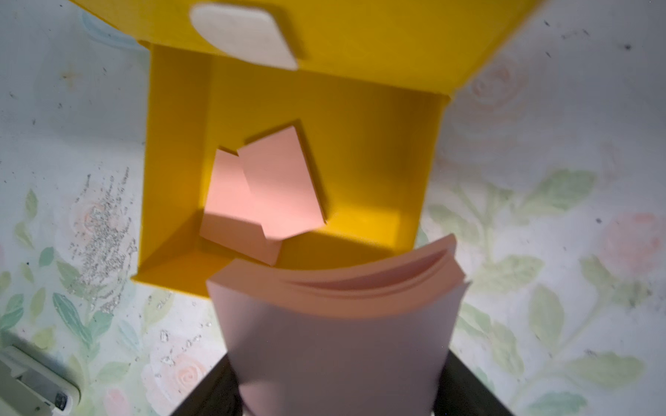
Estimate the real-world distance between point (625, 303) and point (247, 230). Tell me briefly. Taking depth into account, point (625, 303) and point (247, 230) are 307 millimetres apart.
From this vantage point, how far off is point (530, 37)? Tell me briefly. The distance between the lens and point (530, 37) is 188 millimetres.
How far is point (511, 313) from where the picture was taken? Tell me briefly. The distance between the lens and point (511, 313) is 203 millimetres.
Camera distance of point (529, 363)? Tell me briefly. Measured from the camera, point (529, 363) is 204 millimetres away.
